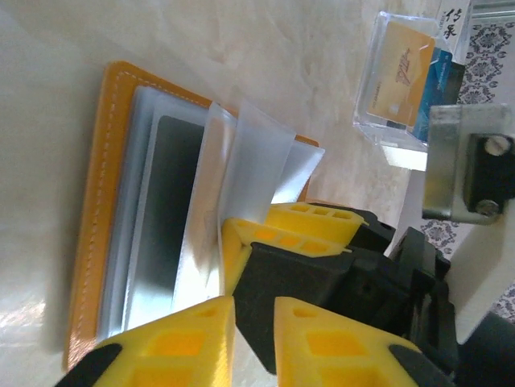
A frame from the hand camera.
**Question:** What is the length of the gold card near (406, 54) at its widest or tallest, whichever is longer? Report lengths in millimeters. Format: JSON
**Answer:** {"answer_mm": 85}

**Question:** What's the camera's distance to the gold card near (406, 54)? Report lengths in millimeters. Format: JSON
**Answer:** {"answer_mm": 296}

